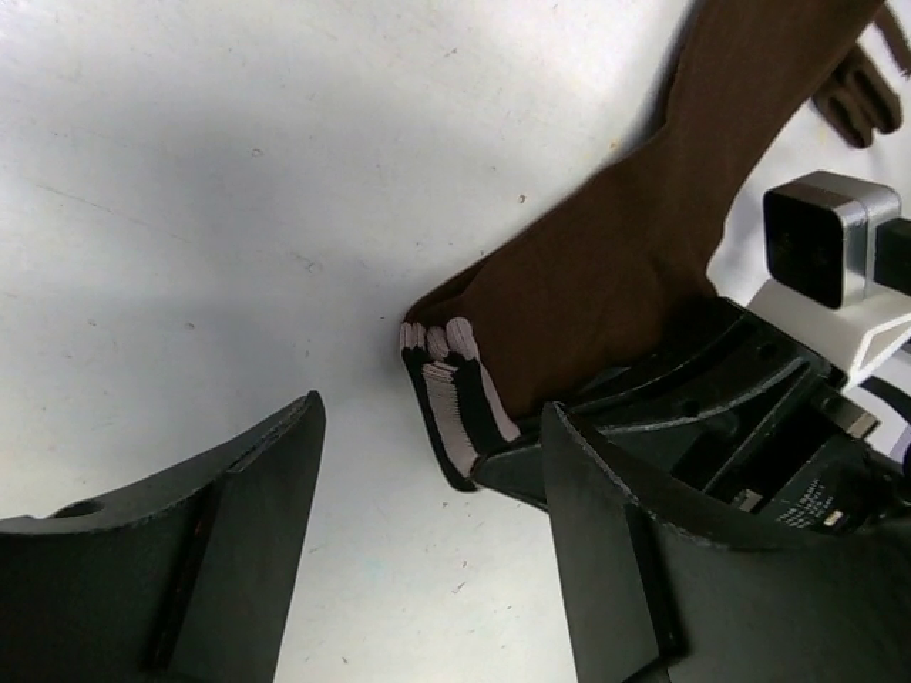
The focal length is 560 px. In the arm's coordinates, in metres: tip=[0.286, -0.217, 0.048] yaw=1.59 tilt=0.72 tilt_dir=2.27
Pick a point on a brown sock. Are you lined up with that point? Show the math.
Brown sock: pixel (577, 298)
Going straight down, the gripper lands at: (363, 352)
Offset right in the picture ≈ 0.086 m
Offset up in the picture ≈ 0.004 m
Picture right, in the arm's axes = (cos(yaw), sin(yaw)) = (cos(1.59), sin(1.59)) = (-0.019, 1.000)
Picture up, in the arm's axes = (-sin(yaw), cos(yaw)) = (-1.000, -0.019)
Move = offset right × picture right + offset up × picture up = 0.086 × (-0.019, 1.000) + 0.004 × (-1.000, -0.019) = (-0.006, 0.086) m
New position = tip + move = (0.286, -0.217) + (-0.006, 0.086) = (0.280, -0.131) m
Length of the move = √((-0.006)² + 0.086²) = 0.086 m
Lined up (within 0.02 m)? 0.086 ≥ 0.02, so no
